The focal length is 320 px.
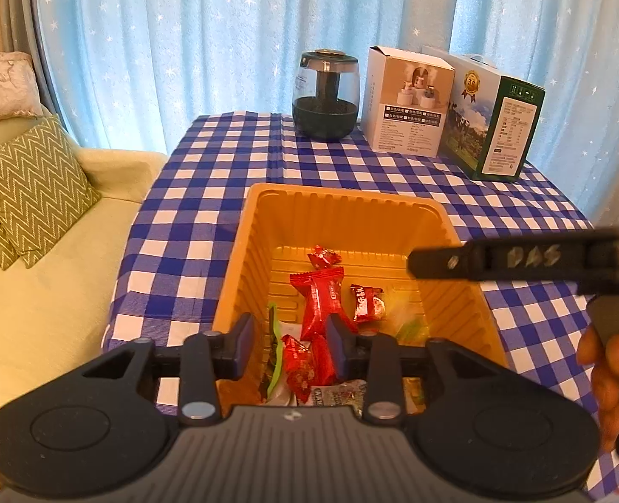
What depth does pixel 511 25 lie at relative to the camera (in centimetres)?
51.3

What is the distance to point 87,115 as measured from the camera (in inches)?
35.84

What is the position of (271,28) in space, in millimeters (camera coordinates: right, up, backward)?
(-89, 572, -662)

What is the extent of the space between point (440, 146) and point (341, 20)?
1.355ft

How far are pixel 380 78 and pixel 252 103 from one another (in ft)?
1.575

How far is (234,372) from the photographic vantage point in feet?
0.302

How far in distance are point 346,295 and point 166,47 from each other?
868 mm

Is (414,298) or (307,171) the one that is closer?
(414,298)

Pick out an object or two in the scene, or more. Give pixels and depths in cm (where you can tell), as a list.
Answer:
- zigzag cushion [24, 190]: 63.7 cm
- pale green sofa [24, 313]: 56.1 cm
- green box [496, 122]: 43.3 cm
- dark glass jar [326, 97]
- white box [406, 101]: 48.8 cm
- orange plastic tray [389, 205]: 32.9 cm

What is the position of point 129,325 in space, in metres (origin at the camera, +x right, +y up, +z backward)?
(-0.166, -0.070, -0.254)

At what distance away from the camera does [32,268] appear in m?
0.671

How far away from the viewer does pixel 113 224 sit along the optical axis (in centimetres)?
83.4

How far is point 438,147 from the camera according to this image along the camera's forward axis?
0.549 metres

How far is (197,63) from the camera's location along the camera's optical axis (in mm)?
760

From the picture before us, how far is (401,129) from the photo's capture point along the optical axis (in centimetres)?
52.4

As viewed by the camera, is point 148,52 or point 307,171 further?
point 148,52

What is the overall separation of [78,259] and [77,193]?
258 mm

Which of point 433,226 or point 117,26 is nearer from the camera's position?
point 433,226
